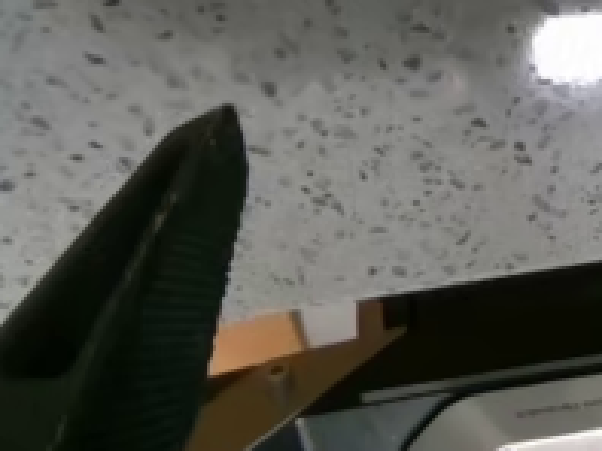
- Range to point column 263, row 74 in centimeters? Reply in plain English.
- Point column 263, row 74 sits 15.4 cm from the camera.
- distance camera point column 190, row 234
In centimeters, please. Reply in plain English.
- Looking through the camera, point column 190, row 234 is about 10.1 cm away.
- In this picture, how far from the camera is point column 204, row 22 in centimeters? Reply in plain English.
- From where the picture was taken, point column 204, row 22 is about 14.9 cm away.
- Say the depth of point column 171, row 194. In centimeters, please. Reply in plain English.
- Point column 171, row 194 is at a depth of 9.9 cm.
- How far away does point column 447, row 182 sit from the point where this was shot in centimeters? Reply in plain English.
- Measured from the camera, point column 447, row 182 is 16.4 cm away.
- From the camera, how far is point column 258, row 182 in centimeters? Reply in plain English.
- The z-distance from the camera to point column 258, row 182 is 16.9 cm.
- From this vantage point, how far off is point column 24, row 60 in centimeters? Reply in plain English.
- In this image, the depth of point column 24, row 60 is roughly 15.8 cm.
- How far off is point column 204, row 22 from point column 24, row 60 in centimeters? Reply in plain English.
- The 3D distance between point column 24, row 60 and point column 204, row 22 comes to 3.6 cm.
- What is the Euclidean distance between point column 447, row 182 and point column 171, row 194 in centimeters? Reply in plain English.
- Measured point to point, point column 447, row 182 and point column 171, row 194 are 8.1 cm apart.
